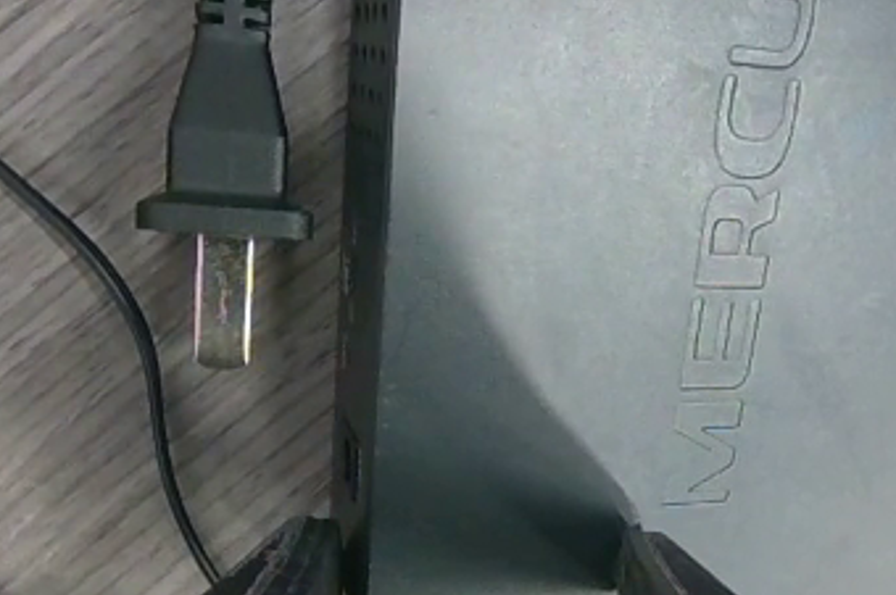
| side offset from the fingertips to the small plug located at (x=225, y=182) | 2.9cm left |
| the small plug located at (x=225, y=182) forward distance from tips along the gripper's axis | 1.7cm |
